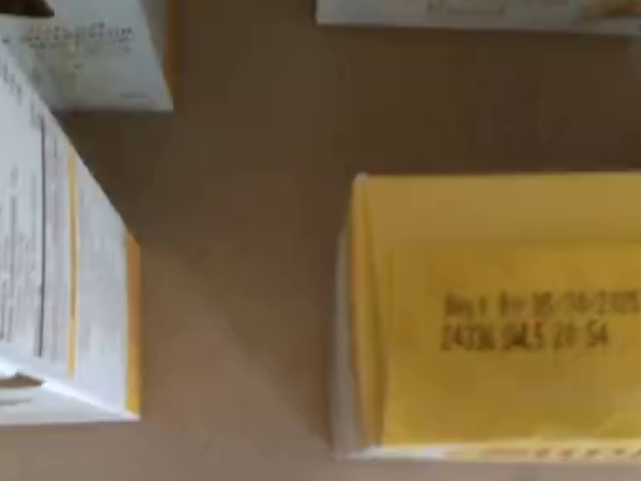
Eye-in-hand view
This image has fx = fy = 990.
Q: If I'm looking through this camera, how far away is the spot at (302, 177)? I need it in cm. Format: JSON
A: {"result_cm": 30.3}
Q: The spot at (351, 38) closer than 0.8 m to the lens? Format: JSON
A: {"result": true}
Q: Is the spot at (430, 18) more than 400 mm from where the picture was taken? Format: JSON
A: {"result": false}
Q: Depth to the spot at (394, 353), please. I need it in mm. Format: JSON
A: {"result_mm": 155}
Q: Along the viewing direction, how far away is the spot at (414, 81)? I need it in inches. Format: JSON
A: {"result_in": 12.2}
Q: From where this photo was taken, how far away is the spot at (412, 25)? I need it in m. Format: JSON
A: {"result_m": 0.315}
